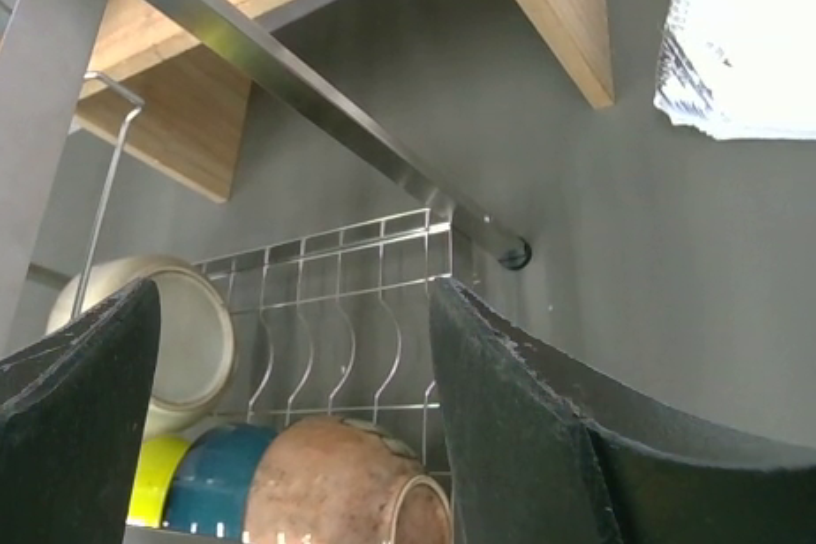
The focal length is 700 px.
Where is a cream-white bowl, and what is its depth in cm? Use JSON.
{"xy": [198, 345], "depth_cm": 51.6}
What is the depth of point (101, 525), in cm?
10.4
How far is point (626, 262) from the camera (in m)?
0.43
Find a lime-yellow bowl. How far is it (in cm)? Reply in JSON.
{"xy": [163, 454], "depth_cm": 45.9}
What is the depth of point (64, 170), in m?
0.99
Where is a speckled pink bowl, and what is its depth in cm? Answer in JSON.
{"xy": [343, 504], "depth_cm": 32.1}
